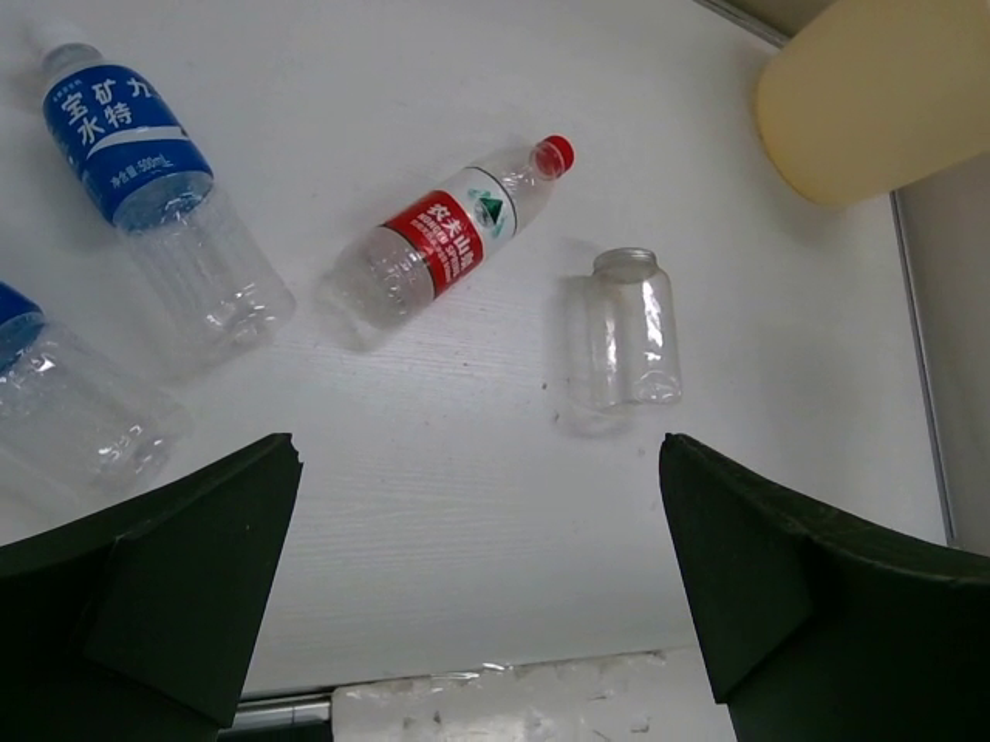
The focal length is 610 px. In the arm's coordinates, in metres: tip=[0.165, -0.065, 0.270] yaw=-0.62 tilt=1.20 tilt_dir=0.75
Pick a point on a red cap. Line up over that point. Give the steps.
Red cap: at (554, 139)
Where the gripper would land: (297, 503)
Gap right in the picture: about 0.171 m
Gap up in the picture: about 0.290 m
Picture right, in the arm's axes = (cos(yaw), sin(yaw)) = (cos(-0.62), sin(-0.62)) = (0.814, -0.581)
Picture up, in the arm's axes = (-sin(yaw), cos(yaw)) = (0.581, 0.814)
Move = gap right * picture right + gap up * picture up = 0.171 * (0.814, -0.581) + 0.290 * (0.581, 0.814) = (0.308, 0.137) m
New position = tip + move = (0.165, -0.065) + (0.308, 0.137) = (0.473, 0.072) m
Length of the move = sqrt(0.308^2 + 0.137^2) = 0.337 m
Lined up before moving (within 0.02 m)? 0.337 >= 0.02, so no
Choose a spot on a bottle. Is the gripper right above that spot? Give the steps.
Bottle: at (146, 176)
Where the gripper would land: (297, 503)
Gap right in the picture: about -0.102 m
Gap up in the picture: about 0.167 m
Picture right, in the arm's axes = (cos(yaw), sin(yaw)) = (cos(-0.62), sin(-0.62)) = (0.814, -0.581)
Picture up, in the arm's axes = (-sin(yaw), cos(yaw)) = (0.581, 0.814)
Move = gap right * picture right + gap up * picture up = -0.102 * (0.814, -0.581) + 0.167 * (0.581, 0.814) = (0.014, 0.195) m
New position = tip + move = (0.165, -0.065) + (0.014, 0.195) = (0.179, 0.130) m
Length of the move = sqrt(0.014^2 + 0.195^2) = 0.196 m
Lined up (within 0.02 m)? 0.196 >= 0.02, so no
